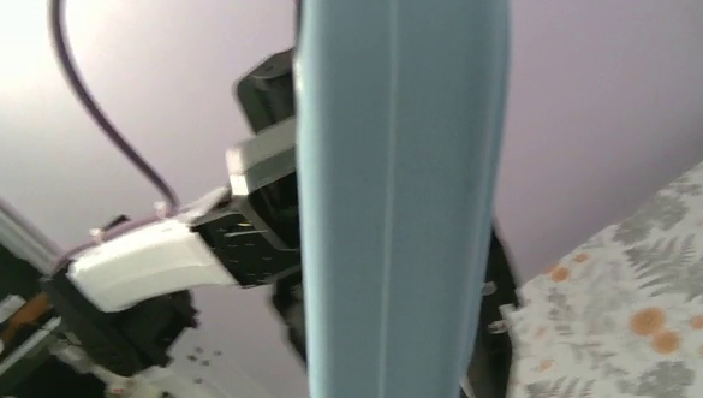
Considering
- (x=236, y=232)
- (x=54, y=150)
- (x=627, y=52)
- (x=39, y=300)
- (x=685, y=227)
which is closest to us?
(x=236, y=232)

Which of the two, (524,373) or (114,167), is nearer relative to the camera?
(524,373)

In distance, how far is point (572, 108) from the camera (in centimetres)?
74.7

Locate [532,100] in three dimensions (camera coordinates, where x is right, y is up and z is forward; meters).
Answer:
(0.268, 0.145, 0.746)

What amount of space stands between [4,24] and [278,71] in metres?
0.670

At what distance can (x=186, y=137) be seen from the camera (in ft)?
2.561

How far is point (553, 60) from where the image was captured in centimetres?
72.5

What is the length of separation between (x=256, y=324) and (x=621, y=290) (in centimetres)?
57.5

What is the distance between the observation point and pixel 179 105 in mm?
764

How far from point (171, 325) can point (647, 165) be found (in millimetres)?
707

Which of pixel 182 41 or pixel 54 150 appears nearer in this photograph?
pixel 182 41

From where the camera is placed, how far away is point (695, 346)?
1.640ft

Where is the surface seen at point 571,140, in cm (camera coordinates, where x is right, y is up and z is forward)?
(33.4, 8.9, 76.3)

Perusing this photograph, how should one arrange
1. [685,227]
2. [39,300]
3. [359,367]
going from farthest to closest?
[39,300]
[685,227]
[359,367]

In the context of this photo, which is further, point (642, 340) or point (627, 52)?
point (627, 52)

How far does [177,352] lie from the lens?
0.489 meters

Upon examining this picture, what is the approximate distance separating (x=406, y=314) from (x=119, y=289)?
1.426 ft

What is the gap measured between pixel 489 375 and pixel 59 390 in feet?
4.752

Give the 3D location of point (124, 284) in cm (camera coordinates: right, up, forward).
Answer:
(-18.4, -7.0, 43.0)

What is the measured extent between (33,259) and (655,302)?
0.905 meters

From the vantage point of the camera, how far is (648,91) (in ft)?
2.408

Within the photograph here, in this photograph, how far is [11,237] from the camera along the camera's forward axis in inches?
33.06

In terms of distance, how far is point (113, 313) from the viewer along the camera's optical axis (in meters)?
0.461
